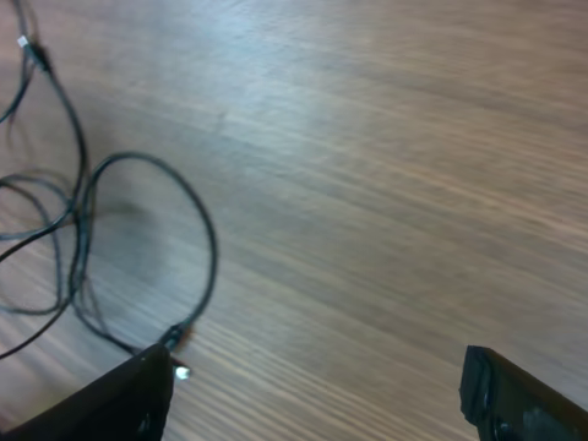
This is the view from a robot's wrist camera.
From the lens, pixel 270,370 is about 267 mm away.
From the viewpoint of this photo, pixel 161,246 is 292 mm away.
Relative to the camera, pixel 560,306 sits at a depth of 187 mm.
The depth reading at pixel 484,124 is 191 mm.
